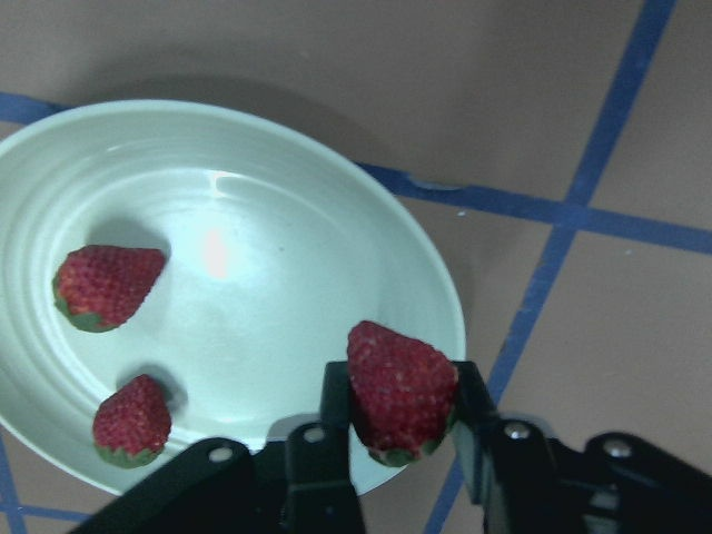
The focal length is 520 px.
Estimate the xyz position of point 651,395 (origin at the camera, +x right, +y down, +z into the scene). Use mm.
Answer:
(134, 61, 244)

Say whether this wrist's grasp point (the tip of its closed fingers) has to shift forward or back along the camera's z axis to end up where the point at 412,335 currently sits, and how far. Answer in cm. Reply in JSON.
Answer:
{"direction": "forward", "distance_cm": 4.9}

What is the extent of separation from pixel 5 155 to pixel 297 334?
4.67 inches

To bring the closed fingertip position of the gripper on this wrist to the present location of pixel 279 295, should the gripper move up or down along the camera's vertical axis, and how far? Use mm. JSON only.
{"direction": "up", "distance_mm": 27}

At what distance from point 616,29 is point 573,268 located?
0.088m

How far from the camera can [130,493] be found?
3.66 inches

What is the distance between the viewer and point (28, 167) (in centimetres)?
16.6

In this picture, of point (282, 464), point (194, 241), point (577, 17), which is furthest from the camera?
point (194, 241)

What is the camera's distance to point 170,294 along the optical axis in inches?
8.17

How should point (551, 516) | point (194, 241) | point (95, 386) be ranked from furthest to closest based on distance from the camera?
point (95, 386) → point (194, 241) → point (551, 516)

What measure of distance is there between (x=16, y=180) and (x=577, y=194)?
19.4cm

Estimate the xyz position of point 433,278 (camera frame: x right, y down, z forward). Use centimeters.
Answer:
(2.4, 0.5, 18.5)

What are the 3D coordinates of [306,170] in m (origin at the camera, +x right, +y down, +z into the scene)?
(-0.019, -0.031, 0.170)

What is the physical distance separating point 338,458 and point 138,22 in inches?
5.71

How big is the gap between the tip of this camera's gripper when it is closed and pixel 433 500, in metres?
0.157

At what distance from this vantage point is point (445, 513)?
29.1 cm

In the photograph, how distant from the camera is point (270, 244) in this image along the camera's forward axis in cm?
19.5

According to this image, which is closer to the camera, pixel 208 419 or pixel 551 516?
pixel 551 516

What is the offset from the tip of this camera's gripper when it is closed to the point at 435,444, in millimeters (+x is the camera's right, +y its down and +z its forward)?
(6, 7, -27)

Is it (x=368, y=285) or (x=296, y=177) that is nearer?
(x=296, y=177)

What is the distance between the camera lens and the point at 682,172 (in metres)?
0.188

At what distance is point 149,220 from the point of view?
7.48 inches

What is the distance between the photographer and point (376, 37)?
166 mm

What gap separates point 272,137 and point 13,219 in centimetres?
10.0

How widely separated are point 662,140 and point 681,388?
0.125m

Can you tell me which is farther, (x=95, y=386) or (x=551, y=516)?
(x=95, y=386)

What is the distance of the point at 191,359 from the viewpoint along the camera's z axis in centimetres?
22.5
